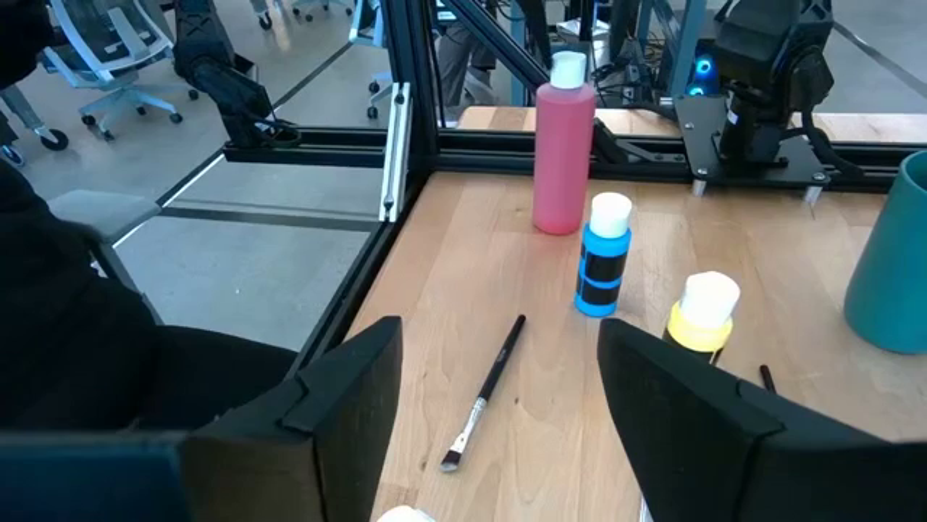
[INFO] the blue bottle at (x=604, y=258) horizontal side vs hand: right
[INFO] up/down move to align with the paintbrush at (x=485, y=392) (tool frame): down by 14.5 cm
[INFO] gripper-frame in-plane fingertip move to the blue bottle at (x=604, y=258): right by 9.2 cm, then down by 6.4 cm
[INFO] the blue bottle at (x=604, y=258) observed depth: 33.9 cm
